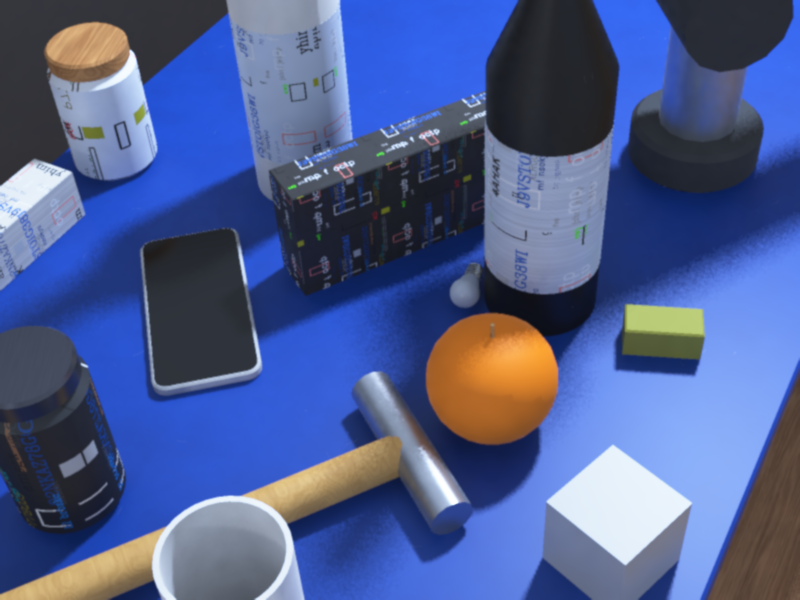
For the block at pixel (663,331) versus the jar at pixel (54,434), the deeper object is the block.
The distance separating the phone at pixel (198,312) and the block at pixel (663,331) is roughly 309 millimetres.
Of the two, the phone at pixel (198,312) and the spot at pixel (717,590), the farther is the spot at pixel (717,590).
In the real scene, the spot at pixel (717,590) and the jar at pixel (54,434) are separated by 1008 millimetres, point to point.
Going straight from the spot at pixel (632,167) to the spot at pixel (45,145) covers 765 millimetres.
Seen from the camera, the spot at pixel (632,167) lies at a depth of 886 millimetres.
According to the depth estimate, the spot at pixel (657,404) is 720 millimetres from the camera.
